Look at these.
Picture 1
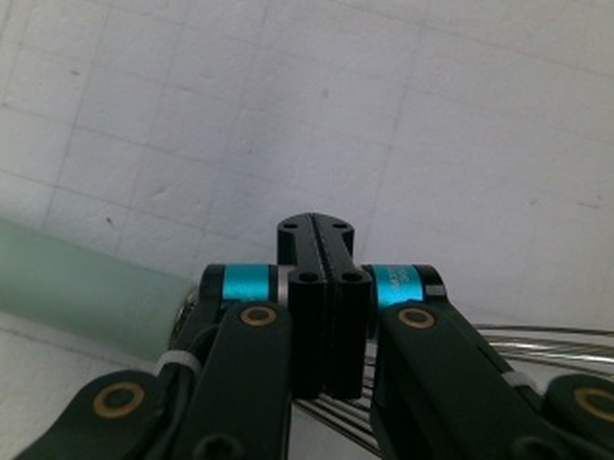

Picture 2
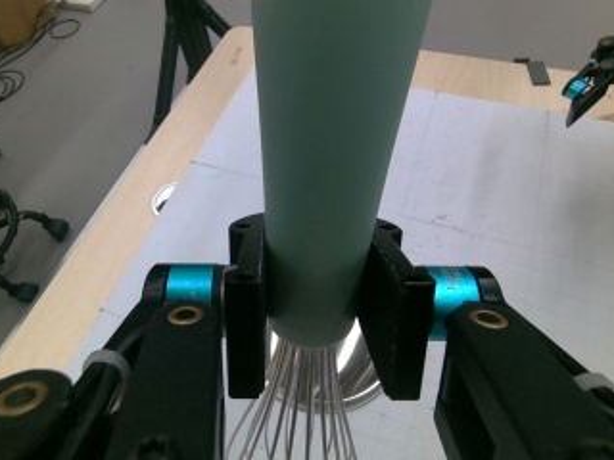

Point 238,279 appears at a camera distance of 0.079 metres.
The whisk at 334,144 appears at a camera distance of 0.069 metres.
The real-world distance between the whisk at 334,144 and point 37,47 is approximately 2.161 metres.
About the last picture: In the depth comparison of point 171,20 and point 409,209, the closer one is point 409,209.
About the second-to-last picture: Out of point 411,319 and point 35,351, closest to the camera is point 411,319.
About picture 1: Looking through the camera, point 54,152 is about 0.118 metres away.
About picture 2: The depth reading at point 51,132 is 1.424 metres.
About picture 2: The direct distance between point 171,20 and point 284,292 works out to 1.349 metres.
